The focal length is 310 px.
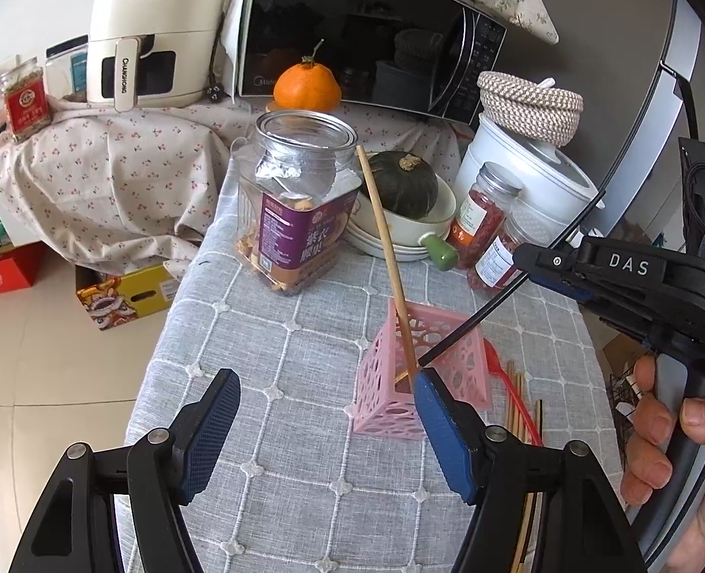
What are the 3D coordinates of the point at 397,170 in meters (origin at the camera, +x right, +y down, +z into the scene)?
(0.054, -0.137, 0.346)

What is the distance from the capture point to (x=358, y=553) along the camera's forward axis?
0.175 meters

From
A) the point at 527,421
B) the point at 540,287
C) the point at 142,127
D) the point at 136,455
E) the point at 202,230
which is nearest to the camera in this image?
the point at 136,455

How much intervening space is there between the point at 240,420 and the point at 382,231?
0.187 m

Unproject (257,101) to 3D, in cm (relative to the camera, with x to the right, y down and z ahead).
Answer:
(-14.2, -29.1, 40.1)

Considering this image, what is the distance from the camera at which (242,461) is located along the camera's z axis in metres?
0.204

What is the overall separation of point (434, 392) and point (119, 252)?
58.0 centimetres

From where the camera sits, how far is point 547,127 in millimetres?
323

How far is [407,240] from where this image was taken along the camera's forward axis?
358 mm

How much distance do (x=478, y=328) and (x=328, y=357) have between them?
0.140m

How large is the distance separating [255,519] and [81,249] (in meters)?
0.530

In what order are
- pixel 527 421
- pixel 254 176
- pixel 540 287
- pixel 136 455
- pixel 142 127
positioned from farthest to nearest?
pixel 540 287 → pixel 142 127 → pixel 527 421 → pixel 254 176 → pixel 136 455

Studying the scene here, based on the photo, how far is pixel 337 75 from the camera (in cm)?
40.9

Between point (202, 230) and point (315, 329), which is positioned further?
point (202, 230)

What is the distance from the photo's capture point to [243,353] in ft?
0.871

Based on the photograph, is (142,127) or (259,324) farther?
(142,127)

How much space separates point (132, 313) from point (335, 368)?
1.709ft

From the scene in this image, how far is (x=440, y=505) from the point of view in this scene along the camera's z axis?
21.4 centimetres

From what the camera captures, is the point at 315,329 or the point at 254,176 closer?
the point at 254,176

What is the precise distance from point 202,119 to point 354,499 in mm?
537

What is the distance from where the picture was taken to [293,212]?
0.235m

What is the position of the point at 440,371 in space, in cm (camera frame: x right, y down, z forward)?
(7.8, 7.4, 25.7)

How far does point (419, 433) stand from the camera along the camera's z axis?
0.238 m
